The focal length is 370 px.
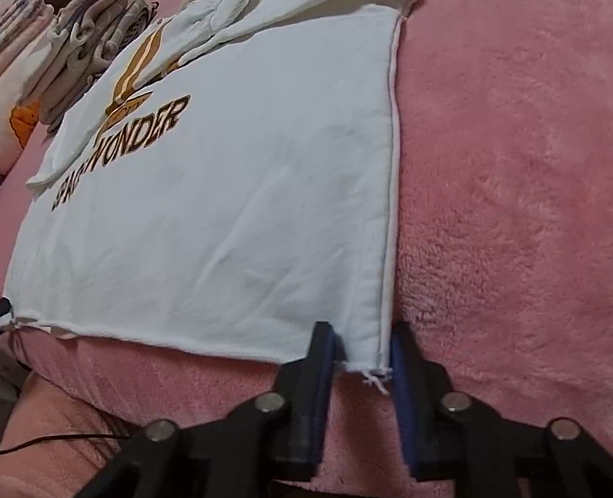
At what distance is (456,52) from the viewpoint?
0.434ft

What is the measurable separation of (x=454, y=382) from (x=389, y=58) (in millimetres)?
141

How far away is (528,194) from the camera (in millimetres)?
97

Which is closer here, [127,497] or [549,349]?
[127,497]

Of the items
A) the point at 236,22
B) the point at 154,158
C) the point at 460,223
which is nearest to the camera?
the point at 460,223

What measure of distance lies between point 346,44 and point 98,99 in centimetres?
35.1

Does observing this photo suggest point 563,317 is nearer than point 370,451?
Yes

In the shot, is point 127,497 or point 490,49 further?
point 490,49

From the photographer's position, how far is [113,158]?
250 mm

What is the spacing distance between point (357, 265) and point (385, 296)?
1.5 cm

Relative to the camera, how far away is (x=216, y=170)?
0.172 m

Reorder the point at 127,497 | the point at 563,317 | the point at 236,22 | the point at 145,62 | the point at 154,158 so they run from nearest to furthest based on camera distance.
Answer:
the point at 127,497
the point at 563,317
the point at 154,158
the point at 236,22
the point at 145,62

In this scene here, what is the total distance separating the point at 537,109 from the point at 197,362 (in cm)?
17.2

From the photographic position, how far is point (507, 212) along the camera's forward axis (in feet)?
0.326

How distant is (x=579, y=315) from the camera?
0.256 feet

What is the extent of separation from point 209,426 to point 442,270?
0.080 meters

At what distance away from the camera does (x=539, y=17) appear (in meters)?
0.114

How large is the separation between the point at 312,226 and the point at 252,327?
0.145 feet

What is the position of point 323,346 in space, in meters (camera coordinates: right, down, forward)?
(0.005, 0.028, 0.101)

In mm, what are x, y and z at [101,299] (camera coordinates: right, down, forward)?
(-125, 31, 192)

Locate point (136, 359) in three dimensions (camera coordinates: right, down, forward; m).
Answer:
(-0.094, 0.060, 0.176)

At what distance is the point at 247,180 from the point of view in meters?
0.158

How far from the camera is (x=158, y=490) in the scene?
52 mm
